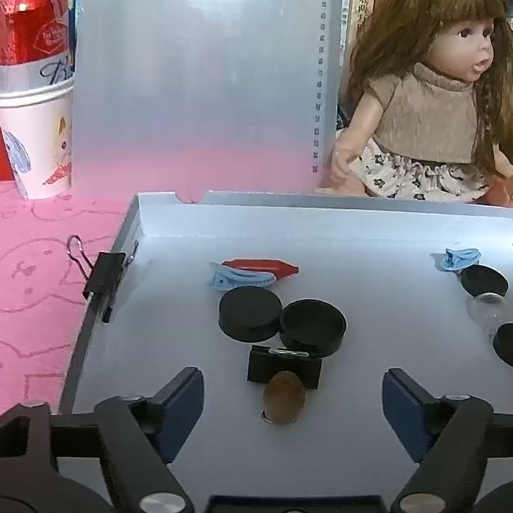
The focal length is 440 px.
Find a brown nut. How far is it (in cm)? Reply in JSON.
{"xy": [283, 399], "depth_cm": 18.2}
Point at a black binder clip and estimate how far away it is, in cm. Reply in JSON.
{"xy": [283, 363], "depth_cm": 19.9}
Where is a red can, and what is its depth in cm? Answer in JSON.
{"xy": [28, 37], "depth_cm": 24.9}
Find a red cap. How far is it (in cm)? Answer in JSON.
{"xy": [265, 268], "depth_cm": 26.3}
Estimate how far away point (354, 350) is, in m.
0.23
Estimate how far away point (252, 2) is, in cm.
31.9
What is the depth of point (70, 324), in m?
0.22
